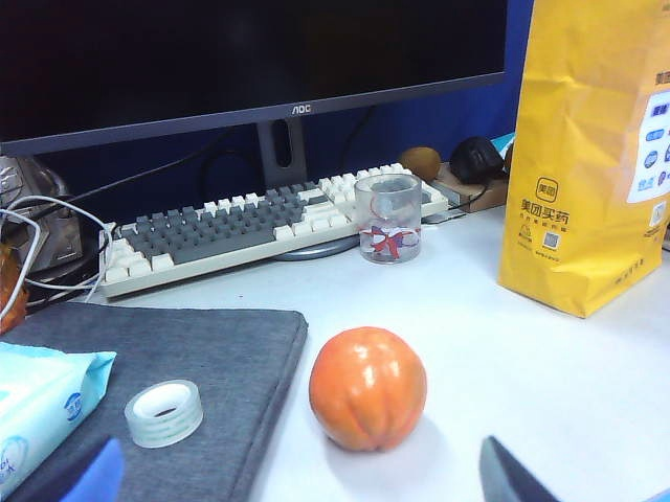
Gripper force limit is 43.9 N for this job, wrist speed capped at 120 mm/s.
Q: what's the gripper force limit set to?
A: 43.9 N
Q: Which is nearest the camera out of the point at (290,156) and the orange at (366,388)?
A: Comparing how far the point at (290,156) and the orange at (366,388) are from the camera, the nearer is the orange at (366,388).
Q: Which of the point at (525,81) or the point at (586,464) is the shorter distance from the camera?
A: Looking at the point at (525,81) and the point at (586,464), what sits nearer the lens is the point at (586,464).
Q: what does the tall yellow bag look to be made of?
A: Paper
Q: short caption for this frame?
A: Cluttered desk with monitor and keyboard
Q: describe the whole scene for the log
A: A white desk holds an AOC monitor with a grey and white keyboard in front of it. A round orange fruit sits near the center, with a roll of clear tape on a dark grey item to its left and a yellow paper bag on the right. A clear cup with a red bow design stands by the keyboard, and parts of the gripper show along the bottom edge.
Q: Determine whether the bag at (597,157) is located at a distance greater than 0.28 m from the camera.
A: Yes
